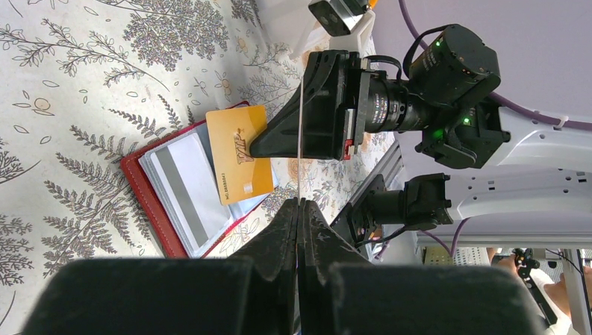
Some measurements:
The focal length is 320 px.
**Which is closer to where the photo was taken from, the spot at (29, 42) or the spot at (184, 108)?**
the spot at (29, 42)

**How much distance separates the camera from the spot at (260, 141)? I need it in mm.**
296 mm

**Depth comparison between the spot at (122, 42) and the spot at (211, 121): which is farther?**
the spot at (211, 121)

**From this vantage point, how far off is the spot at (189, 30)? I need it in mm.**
294 mm

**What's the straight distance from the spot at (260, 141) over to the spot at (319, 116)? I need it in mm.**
61 mm

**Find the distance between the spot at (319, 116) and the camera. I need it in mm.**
306 mm

